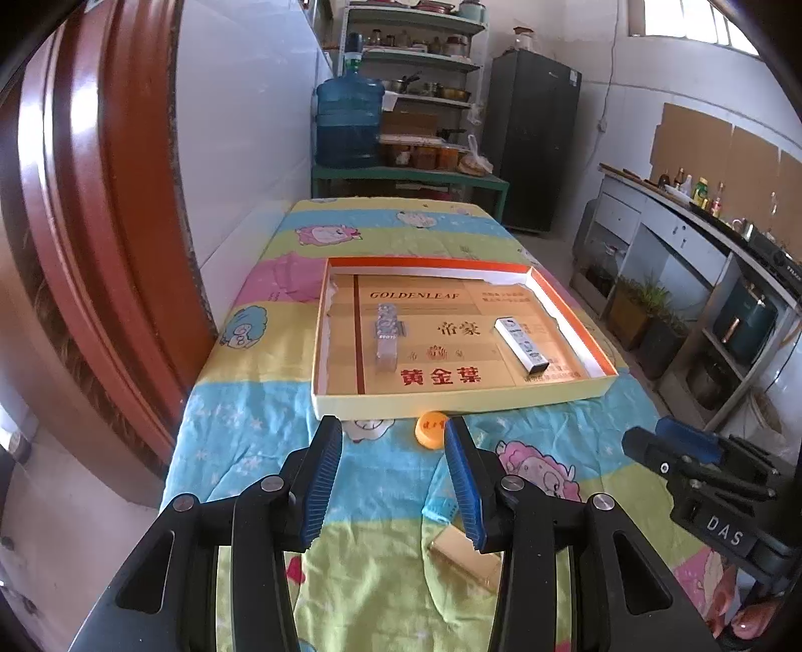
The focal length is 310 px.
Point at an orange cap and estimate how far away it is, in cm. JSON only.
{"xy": [430, 429], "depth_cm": 23.2}
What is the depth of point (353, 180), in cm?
175.5
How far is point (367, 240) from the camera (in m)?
0.52
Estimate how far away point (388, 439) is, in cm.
23.2
